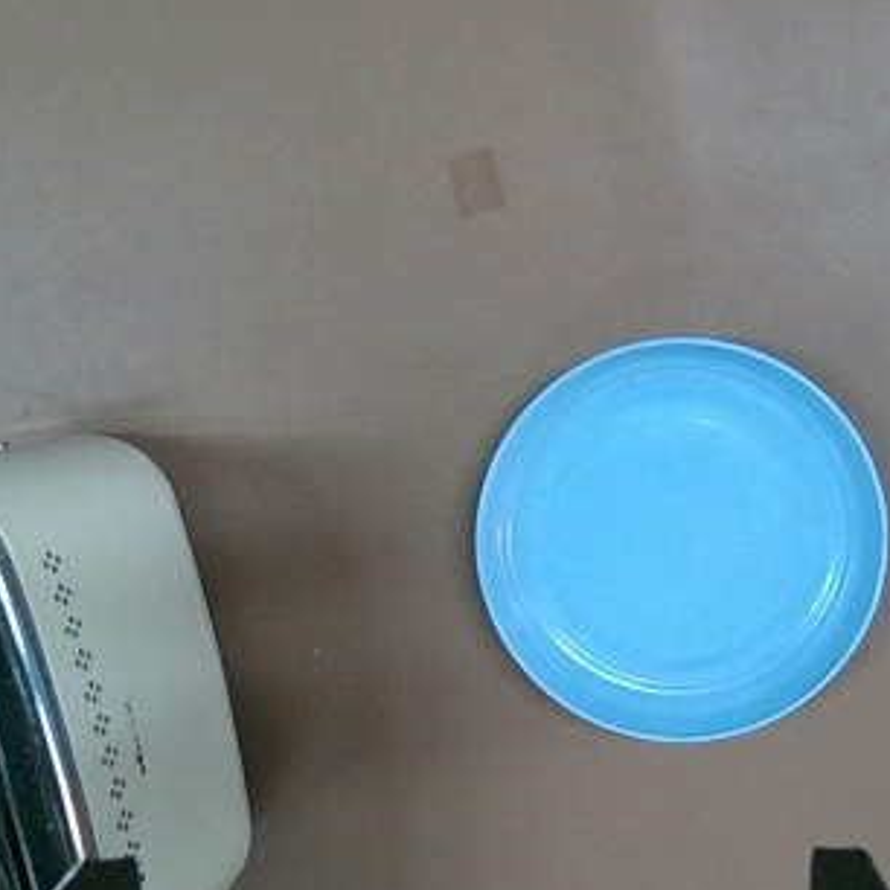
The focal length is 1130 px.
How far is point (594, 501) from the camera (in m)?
0.558
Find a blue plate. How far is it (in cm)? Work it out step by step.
Pixel: (679, 519)
Opposite edges: (478, 539), (885, 539)
Size in the image = 885 - 478 = 407 px
Real size: about 19.7 cm
Distance from the camera = focal length * real size / size in the image = 1130 * 19.7 / 407 = 54.7 cm
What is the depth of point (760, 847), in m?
0.583
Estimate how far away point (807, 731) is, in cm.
57.5
